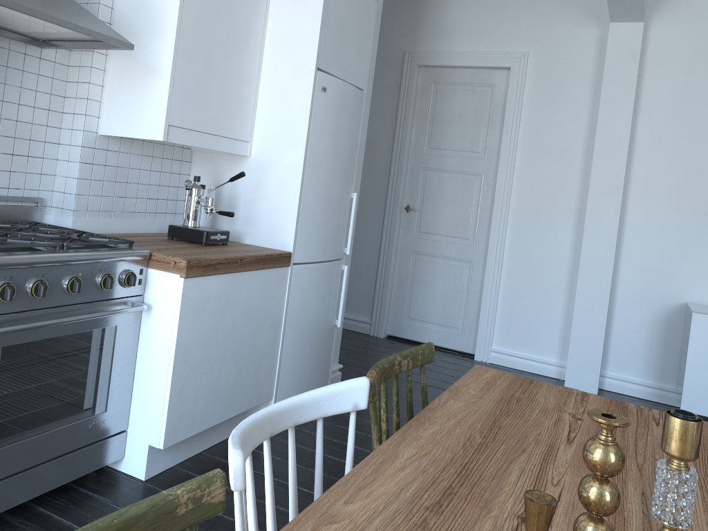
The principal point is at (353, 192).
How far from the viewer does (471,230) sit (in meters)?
5.00

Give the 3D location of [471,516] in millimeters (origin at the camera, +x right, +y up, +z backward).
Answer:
(194, -532, -1001)

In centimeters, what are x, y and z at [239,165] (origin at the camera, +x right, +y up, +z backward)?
(-60, 14, -320)

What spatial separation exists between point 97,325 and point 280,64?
1563mm

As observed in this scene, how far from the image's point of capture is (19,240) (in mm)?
2060

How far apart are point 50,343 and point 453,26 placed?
4.04 m

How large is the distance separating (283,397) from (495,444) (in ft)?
6.48

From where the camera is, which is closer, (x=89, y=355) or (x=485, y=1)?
(x=89, y=355)

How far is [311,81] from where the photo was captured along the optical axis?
304cm

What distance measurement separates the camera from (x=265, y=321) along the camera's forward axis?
2902 mm

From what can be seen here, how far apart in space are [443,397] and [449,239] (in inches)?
140

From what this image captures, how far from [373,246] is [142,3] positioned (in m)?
3.13

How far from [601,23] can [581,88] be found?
1.66 feet

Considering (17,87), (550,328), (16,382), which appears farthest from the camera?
(550,328)

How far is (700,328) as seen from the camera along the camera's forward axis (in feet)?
12.3

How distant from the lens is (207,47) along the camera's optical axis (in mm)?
2776

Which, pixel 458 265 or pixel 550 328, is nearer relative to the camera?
pixel 550 328

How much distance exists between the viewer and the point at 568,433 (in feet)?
4.73

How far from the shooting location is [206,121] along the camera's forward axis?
283 cm

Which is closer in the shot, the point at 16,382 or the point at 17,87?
the point at 16,382

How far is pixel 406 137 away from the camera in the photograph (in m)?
5.19

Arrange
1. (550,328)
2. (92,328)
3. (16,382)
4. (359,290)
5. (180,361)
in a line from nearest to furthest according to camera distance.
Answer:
(16,382) < (92,328) < (180,361) < (550,328) < (359,290)

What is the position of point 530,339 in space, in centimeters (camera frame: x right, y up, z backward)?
(136, -113, -470)
